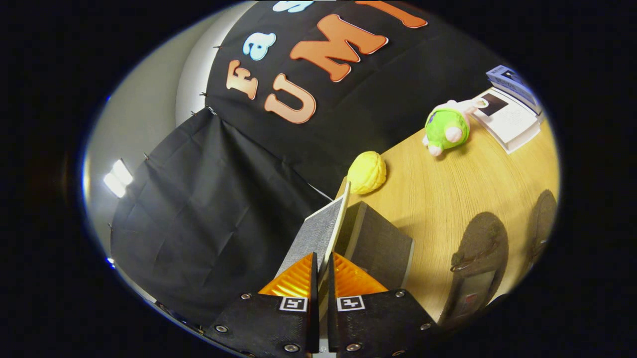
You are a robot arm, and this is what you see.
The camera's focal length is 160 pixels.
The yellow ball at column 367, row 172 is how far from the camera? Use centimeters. 51.6 centimeters.
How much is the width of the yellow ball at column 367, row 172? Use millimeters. 143 millimeters.
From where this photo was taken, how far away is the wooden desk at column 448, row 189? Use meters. 0.286 meters.
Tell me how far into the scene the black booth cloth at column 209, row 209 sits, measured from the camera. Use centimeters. 83.8 centimeters.
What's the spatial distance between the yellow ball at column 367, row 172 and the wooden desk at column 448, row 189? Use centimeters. 27.4 centimeters.
